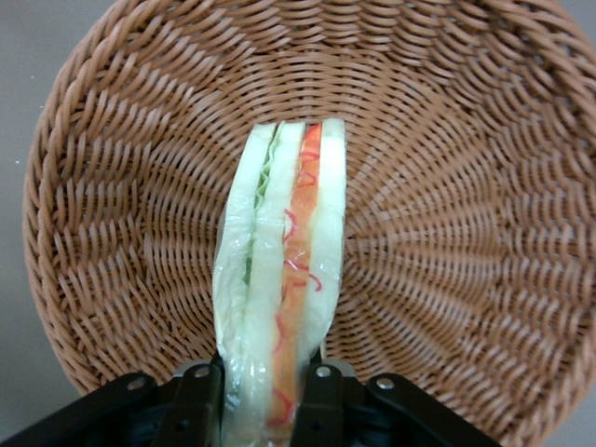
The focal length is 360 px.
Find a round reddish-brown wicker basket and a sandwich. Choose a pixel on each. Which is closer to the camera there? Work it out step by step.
Round reddish-brown wicker basket: at (121, 205), depth ≈ 21.1 cm
Sandwich: at (279, 298), depth ≈ 13.7 cm
Depths: 13.7 < 21.1
Closer: sandwich
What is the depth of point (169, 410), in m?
0.092
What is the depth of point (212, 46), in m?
0.185
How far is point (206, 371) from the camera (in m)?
0.117
